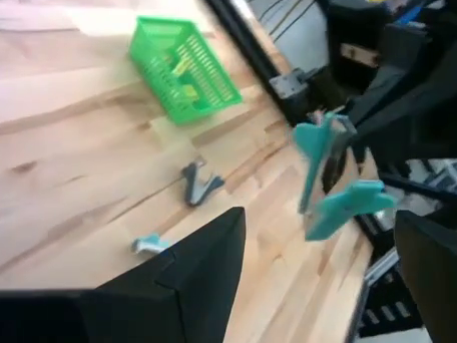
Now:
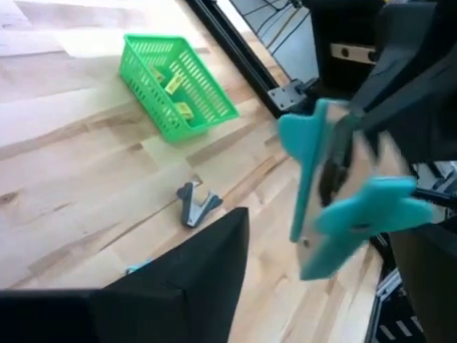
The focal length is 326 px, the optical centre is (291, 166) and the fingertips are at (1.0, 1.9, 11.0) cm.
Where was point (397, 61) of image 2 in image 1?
[391, 77]
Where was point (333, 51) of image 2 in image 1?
[342, 50]
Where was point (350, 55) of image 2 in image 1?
[356, 56]
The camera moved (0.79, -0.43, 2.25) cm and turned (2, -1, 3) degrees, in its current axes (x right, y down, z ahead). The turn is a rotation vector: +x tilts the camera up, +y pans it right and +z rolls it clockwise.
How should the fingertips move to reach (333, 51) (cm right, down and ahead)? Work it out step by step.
Match in image 1: (342, 50)
Lens distortion: small
Corrected for the turn = (342, 50) rotated by (-2, 1, -3) degrees = (341, 60)
Disparity in y = 60 - 51 = 9 px, too small to triangulate
Estimated depth: about 19.2 cm
Right of the camera = (x - centre x) * depth / focal length = (333 - 291) * 19.2 / 326 = 2.5 cm
Down from the camera = (y - centre y) * depth / focal length = (51 - 166) * 19.2 / 326 = -6.8 cm
From the fingertips = (right, down, depth) - fingertips = (2.5, -6.8, 19.2) - (1.0, 1.9, 11.0) = (1.5, -8.7, 8.2) cm
Between the fingers? no
